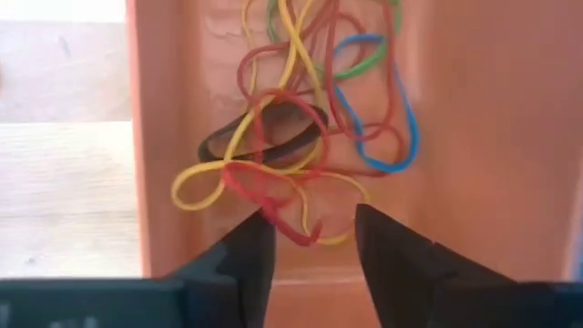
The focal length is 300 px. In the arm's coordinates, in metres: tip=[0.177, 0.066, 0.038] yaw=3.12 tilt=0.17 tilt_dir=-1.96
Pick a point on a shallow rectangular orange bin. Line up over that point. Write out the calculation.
Shallow rectangular orange bin: at (486, 194)
Going straight down, the gripper lands at: (305, 178)
Offset right in the picture ≈ 0.070 m
Offset up in the picture ≈ 0.004 m
Picture right, in the arm's axes = (cos(yaw), sin(yaw)) = (cos(3.12), sin(3.12)) = (-1.000, 0.022)
Picture up, in the arm's axes = (-sin(yaw), cos(yaw)) = (-0.022, -1.000)
Move = offset right × picture right + offset up × picture up = 0.070 × (-1.000, 0.022) + 0.004 × (-0.022, -1.000) = (-0.070, -0.002) m
Target = tip + move = (0.177, 0.066) + (-0.070, -0.002) = (0.107, 0.064) m
Distance to move = √((-0.070)² + (-0.002)²) = 0.070 m
Lined up already (within 0.02 m)? 0.070 ≥ 0.02, so no
